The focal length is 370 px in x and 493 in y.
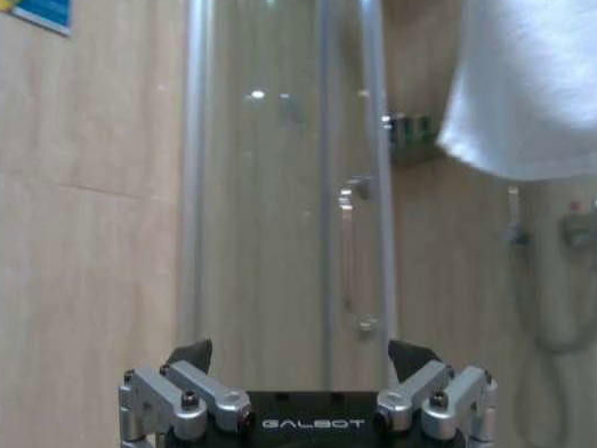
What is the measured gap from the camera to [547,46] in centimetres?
35.8

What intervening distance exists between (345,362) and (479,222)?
35.27 inches

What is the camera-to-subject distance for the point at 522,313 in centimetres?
108.6

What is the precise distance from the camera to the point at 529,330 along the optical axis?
1.070m

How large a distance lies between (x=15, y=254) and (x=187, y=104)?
1.294 feet

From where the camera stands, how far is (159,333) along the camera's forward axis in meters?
0.728

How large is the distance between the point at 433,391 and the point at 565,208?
1.117m

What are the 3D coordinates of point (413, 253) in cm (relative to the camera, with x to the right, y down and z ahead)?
(41.8, 7.8, 136.7)

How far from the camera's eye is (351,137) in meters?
0.517

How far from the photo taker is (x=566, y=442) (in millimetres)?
988

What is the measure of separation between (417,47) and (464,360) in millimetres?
849

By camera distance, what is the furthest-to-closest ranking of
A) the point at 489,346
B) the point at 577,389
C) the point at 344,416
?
the point at 489,346, the point at 577,389, the point at 344,416

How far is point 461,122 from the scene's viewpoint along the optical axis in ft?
1.442

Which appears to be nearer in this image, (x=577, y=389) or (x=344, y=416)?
(x=344, y=416)

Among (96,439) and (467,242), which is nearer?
(96,439)

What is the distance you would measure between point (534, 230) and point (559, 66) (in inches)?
33.71

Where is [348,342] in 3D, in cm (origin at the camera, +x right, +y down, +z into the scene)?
(6.4, 11.4, 48.1)

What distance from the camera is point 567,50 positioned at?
1.153 feet

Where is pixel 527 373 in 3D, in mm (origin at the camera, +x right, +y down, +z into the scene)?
(644, 314, 1064)

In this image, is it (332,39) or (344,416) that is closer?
(344,416)

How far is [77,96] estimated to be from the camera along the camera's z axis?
669mm

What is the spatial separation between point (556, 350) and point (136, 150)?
112.2 cm

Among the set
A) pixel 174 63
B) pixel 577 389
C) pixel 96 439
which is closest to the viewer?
pixel 96 439
